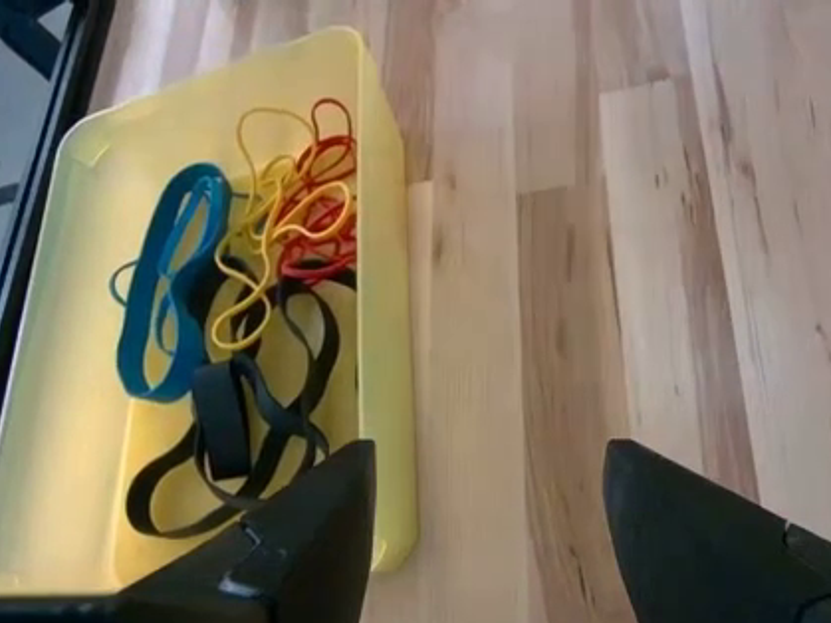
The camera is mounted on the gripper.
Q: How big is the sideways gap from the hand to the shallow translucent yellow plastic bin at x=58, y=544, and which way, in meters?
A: Left by 0.20 m
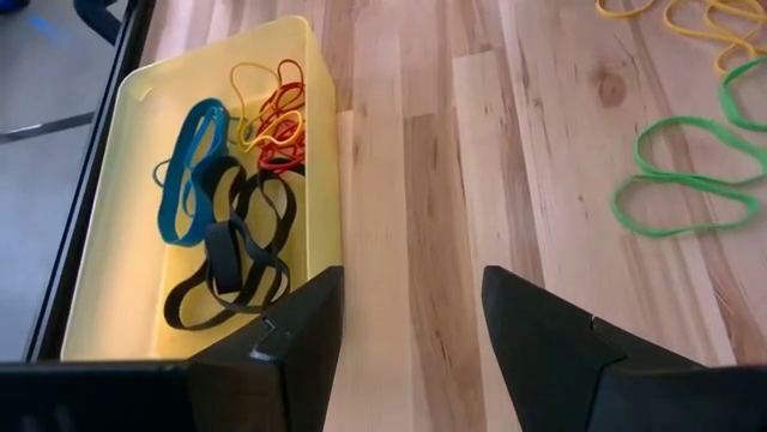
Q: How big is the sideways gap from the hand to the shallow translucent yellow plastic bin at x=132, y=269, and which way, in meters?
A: Left by 0.22 m
